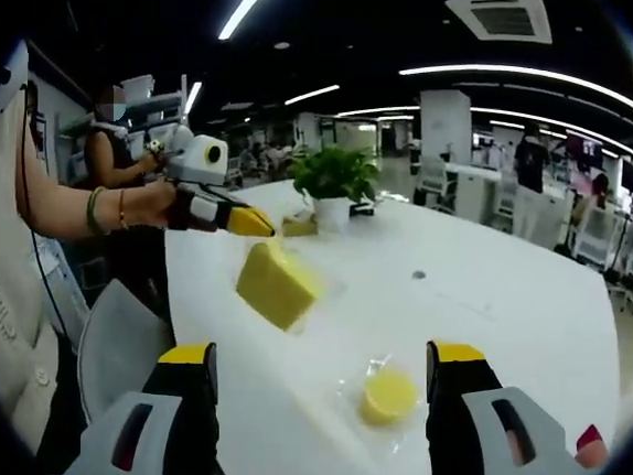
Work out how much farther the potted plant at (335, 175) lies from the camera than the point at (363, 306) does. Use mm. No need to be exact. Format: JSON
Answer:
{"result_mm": 321}
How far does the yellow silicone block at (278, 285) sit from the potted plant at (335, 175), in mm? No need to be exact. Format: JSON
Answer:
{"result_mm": 642}
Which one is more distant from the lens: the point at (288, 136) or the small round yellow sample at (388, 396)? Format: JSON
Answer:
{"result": "point at (288, 136)"}
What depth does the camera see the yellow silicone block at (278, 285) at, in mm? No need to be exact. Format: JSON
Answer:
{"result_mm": 240}
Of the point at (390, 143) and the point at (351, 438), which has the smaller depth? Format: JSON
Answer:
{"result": "point at (351, 438)"}
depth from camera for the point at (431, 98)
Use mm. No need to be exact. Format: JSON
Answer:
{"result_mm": 4266}
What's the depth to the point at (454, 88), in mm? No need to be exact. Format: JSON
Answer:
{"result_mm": 3916}
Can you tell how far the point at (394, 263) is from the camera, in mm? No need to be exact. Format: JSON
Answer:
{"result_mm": 648}
